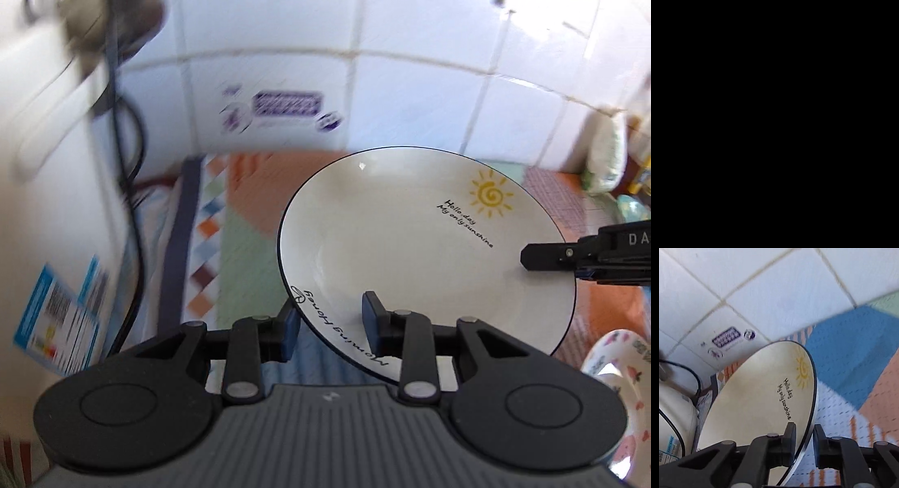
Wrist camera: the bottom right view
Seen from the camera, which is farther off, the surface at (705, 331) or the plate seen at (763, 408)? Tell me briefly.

The surface at (705, 331) is further away.

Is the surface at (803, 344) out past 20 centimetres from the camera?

yes

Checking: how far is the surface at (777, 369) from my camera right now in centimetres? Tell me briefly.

20.6 centimetres or so.

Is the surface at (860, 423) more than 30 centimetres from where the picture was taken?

no

